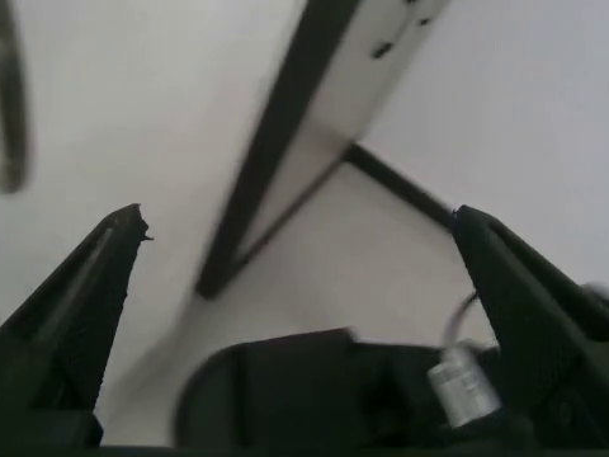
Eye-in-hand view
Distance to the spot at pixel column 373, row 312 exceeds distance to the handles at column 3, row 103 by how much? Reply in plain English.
Depth-wise, the spot at pixel column 373, row 312 exceeds the handles at column 3, row 103 by 33.5in.
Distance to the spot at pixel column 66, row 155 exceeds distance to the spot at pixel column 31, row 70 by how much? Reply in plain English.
Depth-wise, the spot at pixel column 66, row 155 exceeds the spot at pixel column 31, row 70 by 1.7in.
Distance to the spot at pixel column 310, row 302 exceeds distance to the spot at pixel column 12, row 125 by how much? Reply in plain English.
Depth-wise, the spot at pixel column 310, row 302 exceeds the spot at pixel column 12, row 125 by 32.7in.
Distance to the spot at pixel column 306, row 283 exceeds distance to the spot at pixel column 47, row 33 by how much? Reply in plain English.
Depth-wise, the spot at pixel column 306, row 283 exceeds the spot at pixel column 47, row 33 by 32.0in.
